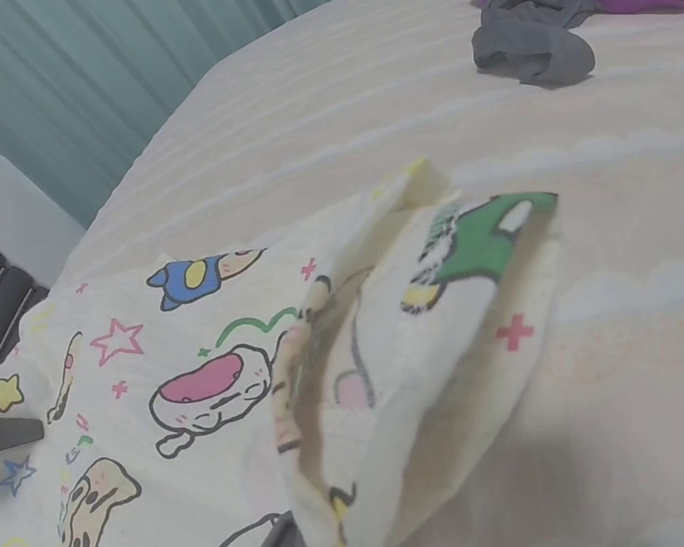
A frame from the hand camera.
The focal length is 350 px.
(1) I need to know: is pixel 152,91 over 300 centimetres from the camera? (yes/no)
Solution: No.
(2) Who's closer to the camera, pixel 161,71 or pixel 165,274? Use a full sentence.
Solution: Comparing how far pixel 161,71 and pixel 165,274 are from the camera, the nearer is pixel 165,274.
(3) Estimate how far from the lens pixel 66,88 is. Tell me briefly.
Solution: The scene depth at pixel 66,88 is 126.4 centimetres.
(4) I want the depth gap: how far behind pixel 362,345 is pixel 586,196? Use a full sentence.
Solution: Pixel 586,196 is more remote from the camera than pixel 362,345 by 5.1 centimetres.
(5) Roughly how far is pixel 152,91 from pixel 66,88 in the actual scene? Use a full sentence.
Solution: The actual distance between pixel 152,91 and pixel 66,88 is close to 43.5 centimetres.
